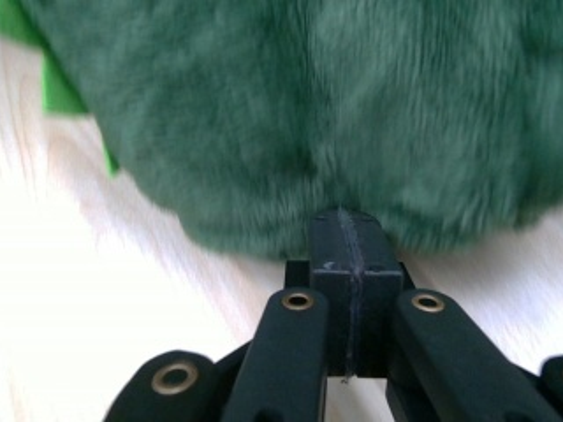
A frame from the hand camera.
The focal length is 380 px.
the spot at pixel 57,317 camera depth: 0.124m.
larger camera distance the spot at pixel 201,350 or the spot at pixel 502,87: The spot at pixel 201,350.
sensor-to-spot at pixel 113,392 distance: 0.111m.
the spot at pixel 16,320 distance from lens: 0.126m.
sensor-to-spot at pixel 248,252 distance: 0.097m.
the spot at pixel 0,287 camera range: 0.132m.
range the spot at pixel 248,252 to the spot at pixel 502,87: 0.067m.
